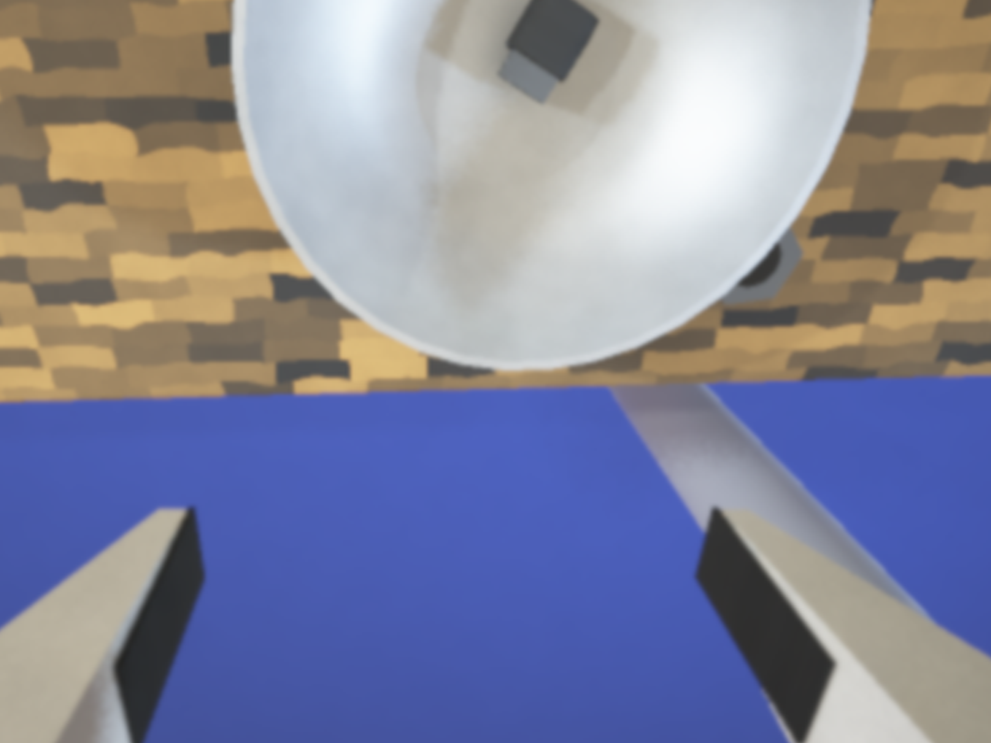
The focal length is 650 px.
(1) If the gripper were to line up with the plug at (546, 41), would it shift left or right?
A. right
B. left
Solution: A.
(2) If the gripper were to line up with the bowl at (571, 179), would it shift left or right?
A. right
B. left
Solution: A.
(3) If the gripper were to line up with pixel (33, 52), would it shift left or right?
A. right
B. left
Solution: B.
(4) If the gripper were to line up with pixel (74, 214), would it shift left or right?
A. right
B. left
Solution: B.
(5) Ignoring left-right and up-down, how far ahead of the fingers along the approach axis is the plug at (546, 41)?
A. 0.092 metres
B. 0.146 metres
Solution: B.
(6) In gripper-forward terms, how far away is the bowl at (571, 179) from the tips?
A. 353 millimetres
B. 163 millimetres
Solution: B.
